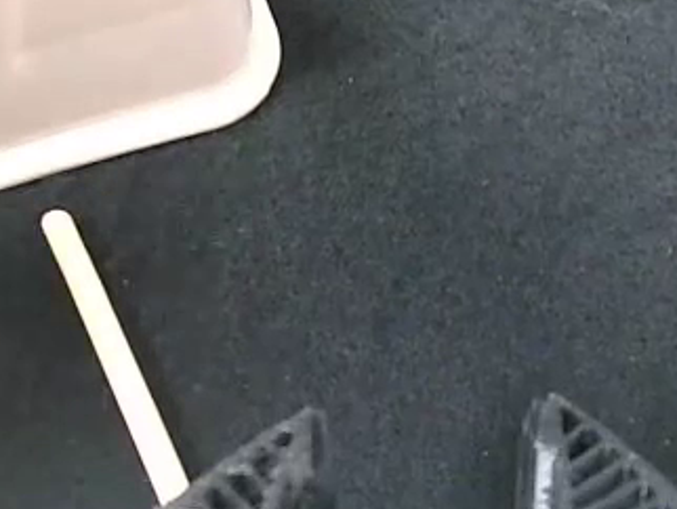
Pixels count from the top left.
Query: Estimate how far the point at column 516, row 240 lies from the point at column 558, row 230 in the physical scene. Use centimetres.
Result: 0.9 centimetres
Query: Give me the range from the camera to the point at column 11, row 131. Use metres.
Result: 0.189 metres
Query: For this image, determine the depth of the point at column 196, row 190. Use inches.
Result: 7.7 inches
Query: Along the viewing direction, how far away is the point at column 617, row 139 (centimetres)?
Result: 19.4 centimetres
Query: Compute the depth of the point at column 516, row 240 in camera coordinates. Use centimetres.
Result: 18.7 centimetres
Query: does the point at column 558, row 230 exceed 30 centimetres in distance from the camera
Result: no
